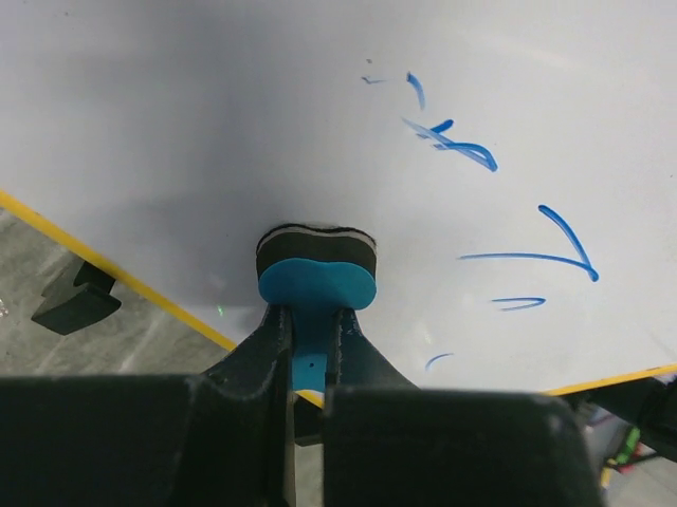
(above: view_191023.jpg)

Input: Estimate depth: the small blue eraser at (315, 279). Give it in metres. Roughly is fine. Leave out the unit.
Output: 0.12
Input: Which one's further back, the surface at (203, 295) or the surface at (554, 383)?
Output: surface at (554, 383)
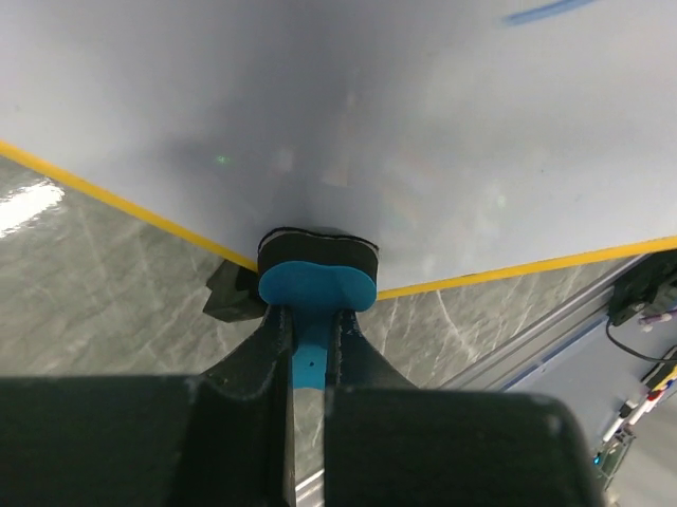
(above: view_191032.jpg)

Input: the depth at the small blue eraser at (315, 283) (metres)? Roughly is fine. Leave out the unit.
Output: 0.12
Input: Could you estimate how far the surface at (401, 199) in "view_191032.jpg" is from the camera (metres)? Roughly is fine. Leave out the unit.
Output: 0.12
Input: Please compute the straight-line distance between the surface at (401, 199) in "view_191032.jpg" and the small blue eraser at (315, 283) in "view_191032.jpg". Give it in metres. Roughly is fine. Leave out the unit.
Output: 0.03
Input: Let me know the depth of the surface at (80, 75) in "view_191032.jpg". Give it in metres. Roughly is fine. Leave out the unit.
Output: 0.10
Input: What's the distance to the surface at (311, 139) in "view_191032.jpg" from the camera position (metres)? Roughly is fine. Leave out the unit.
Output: 0.11
